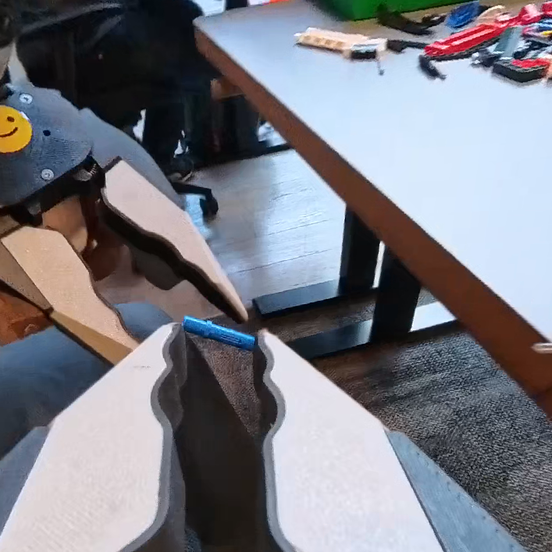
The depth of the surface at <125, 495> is 7.0 cm.
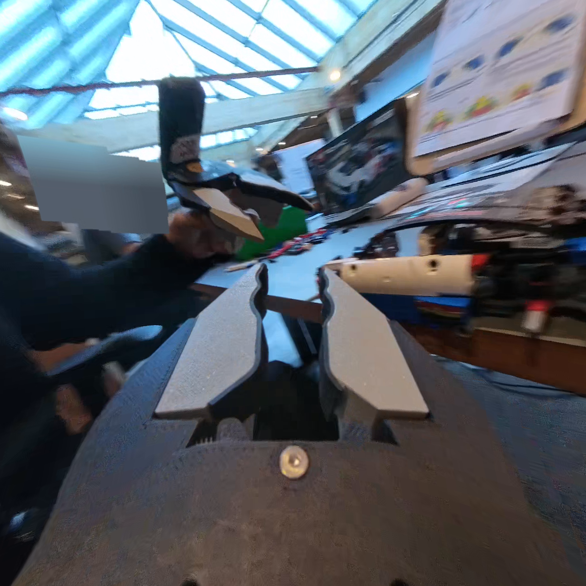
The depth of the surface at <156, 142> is 490.0 cm.
